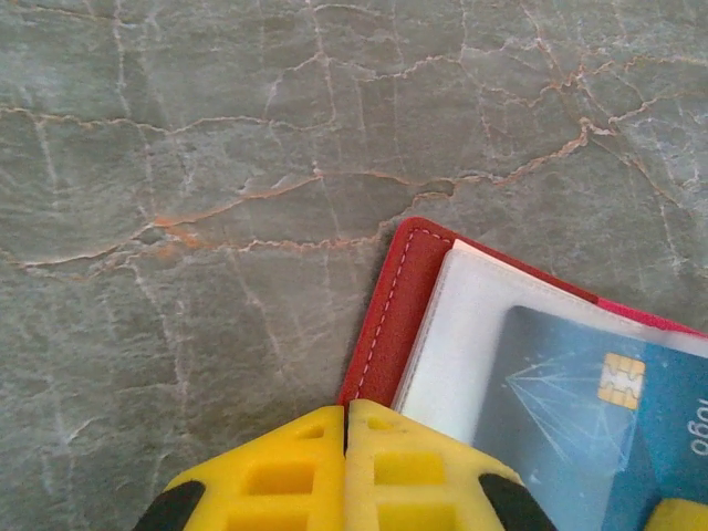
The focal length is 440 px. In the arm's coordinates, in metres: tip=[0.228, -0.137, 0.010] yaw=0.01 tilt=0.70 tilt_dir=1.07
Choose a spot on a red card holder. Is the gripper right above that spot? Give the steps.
Red card holder: at (389, 312)
Spot straight below the gripper: (347, 423)
Error right in the image ≈ 0.010 m
Error up in the image ≈ 0.025 m
Image right, in the arm's axes = (cos(yaw), sin(yaw)) = (cos(0.01), sin(0.01)) = (1.000, 0.010)
Image up, in the arm's axes = (-sin(yaw), cos(yaw)) = (-0.010, 1.000)
Move = error right × image right + error up × image up = 0.010 × (1.000, 0.010) + 0.025 × (-0.010, 1.000) = (0.010, 0.025) m
Target = tip + move = (0.228, -0.137) + (0.010, 0.025) = (0.238, -0.112) m
Distance to move = √(0.010² + 0.025²) = 0.027 m
Lined up (within 0.02 m)? 0.027 ≥ 0.02, so no
